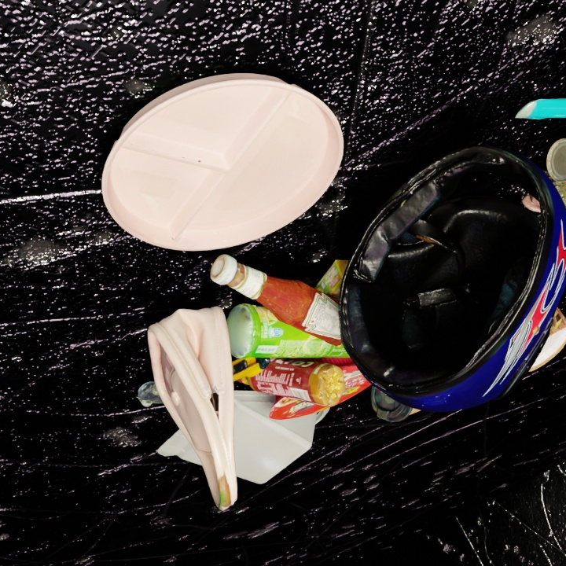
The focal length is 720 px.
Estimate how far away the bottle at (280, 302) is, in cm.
88.3
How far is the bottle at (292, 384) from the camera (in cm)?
101.6
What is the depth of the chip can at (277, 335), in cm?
98.9
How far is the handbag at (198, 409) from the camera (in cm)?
90.2
